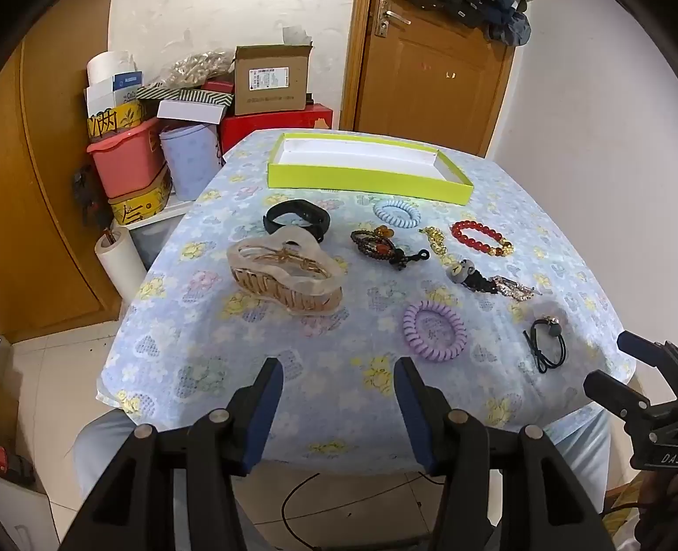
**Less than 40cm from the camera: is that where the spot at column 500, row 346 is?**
Yes.

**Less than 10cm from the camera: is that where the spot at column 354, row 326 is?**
No.

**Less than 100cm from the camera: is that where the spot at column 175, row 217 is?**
Yes.

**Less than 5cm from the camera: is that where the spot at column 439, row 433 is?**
No.

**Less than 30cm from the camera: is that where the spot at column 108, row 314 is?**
No.

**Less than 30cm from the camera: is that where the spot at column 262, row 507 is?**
No.

